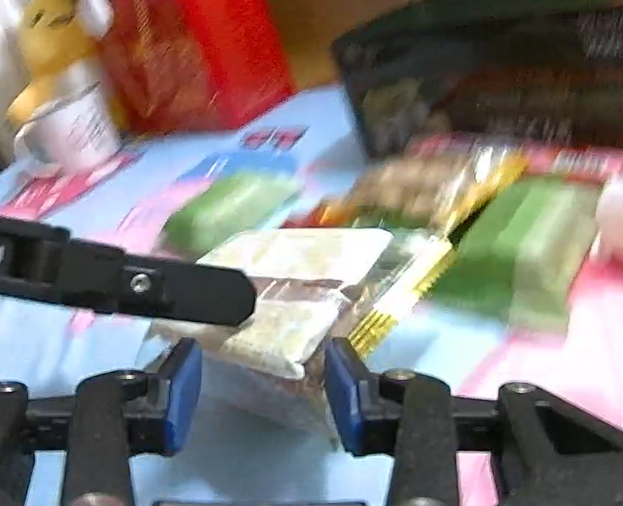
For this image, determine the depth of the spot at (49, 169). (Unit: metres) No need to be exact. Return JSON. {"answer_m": 0.59}
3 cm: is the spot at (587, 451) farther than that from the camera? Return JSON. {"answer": true}
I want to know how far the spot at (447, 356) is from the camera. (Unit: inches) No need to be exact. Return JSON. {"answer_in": 8}
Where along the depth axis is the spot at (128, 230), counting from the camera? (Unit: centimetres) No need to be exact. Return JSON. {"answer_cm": 40}
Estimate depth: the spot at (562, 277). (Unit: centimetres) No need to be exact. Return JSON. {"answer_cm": 20}
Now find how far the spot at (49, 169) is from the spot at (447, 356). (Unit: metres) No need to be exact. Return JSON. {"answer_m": 0.55}
